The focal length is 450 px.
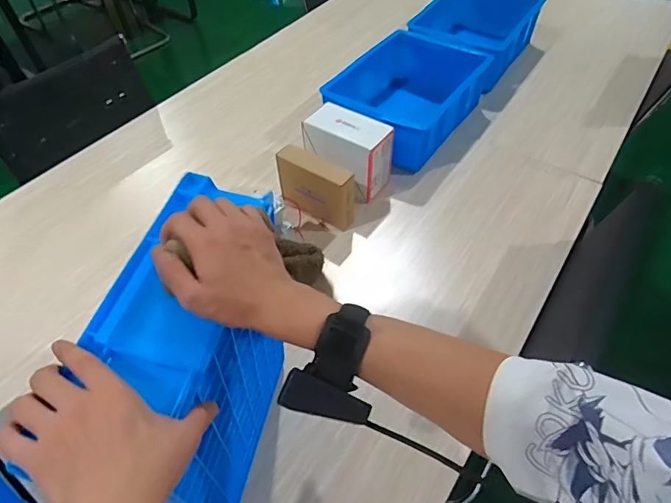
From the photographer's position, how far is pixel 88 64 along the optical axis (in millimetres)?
1206

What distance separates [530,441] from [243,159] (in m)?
1.026

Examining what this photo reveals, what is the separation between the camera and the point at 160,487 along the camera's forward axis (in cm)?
28.1

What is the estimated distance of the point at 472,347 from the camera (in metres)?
0.346

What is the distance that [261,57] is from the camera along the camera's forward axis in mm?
1357

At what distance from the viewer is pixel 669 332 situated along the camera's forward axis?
154.0 cm

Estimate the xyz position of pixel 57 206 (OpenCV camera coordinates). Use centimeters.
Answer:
(-60.7, -9.9, 97.4)

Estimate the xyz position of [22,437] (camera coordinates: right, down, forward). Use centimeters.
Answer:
(-21.1, 12.5, 30.0)

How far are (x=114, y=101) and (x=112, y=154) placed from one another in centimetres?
24.3

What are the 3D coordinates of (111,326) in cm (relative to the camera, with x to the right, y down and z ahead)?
(-18.6, 6.2, 36.9)

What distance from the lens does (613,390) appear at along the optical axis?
0.957ft

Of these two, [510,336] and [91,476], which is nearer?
[91,476]

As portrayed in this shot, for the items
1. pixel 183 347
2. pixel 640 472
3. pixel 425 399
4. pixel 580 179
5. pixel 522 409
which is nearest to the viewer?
pixel 640 472

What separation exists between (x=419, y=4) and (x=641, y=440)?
166.7 cm

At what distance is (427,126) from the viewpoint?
41.01 inches

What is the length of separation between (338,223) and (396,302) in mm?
230

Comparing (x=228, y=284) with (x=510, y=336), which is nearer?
(x=228, y=284)

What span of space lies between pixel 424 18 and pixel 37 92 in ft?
3.550

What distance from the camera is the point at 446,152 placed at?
3.801 feet

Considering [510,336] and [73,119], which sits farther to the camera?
[73,119]

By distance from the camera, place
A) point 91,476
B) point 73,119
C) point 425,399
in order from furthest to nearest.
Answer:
point 73,119
point 425,399
point 91,476

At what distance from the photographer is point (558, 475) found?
0.978ft

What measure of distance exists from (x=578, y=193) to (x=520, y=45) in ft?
1.912
